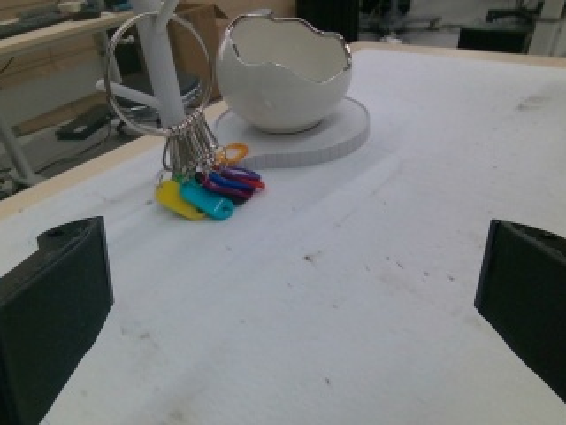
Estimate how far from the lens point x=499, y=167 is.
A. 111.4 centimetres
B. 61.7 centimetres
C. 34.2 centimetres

C

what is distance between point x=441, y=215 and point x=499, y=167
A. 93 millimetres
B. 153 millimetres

A

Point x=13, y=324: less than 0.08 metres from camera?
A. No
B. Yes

B

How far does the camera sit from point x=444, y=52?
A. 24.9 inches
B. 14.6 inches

A

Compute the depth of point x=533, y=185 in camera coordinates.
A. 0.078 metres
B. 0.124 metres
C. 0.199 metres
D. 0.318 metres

D

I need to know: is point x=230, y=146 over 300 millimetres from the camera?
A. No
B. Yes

B

